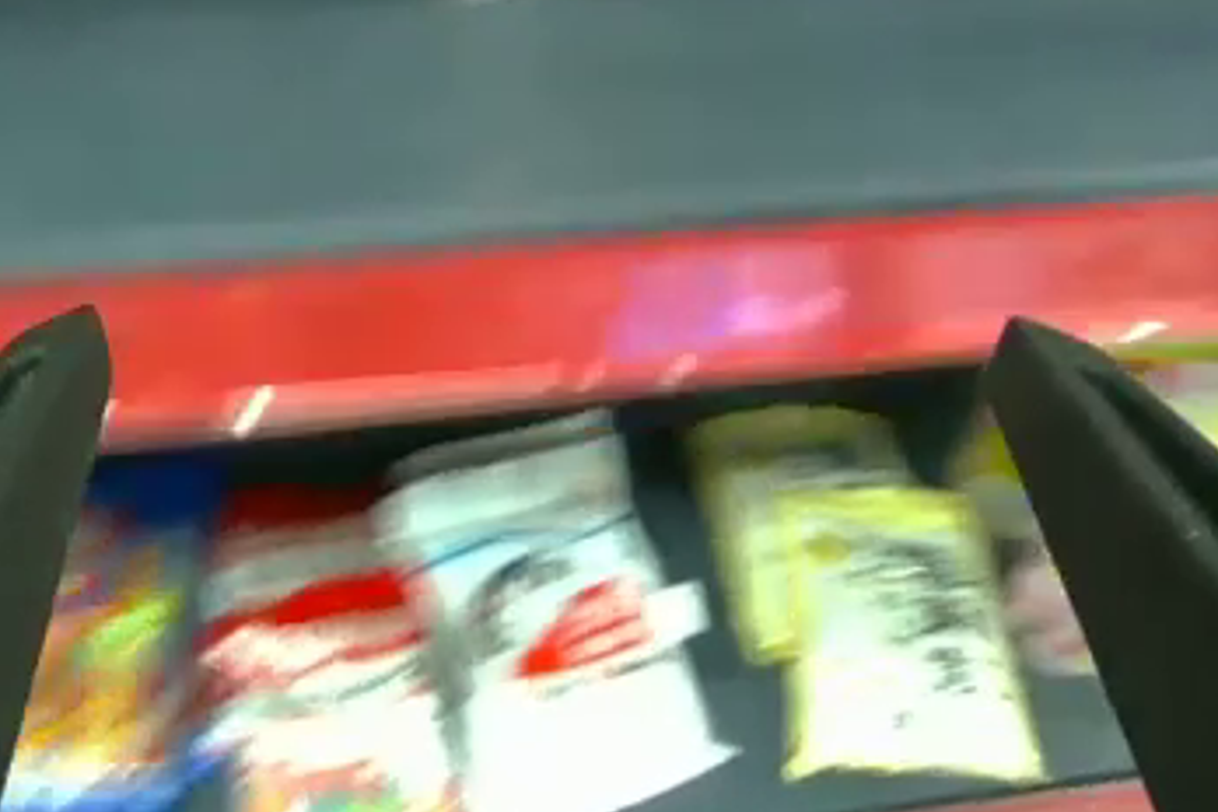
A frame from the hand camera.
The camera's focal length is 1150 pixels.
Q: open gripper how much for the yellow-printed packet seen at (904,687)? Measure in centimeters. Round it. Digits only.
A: 12
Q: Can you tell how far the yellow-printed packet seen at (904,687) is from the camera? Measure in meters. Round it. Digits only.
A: 0.66
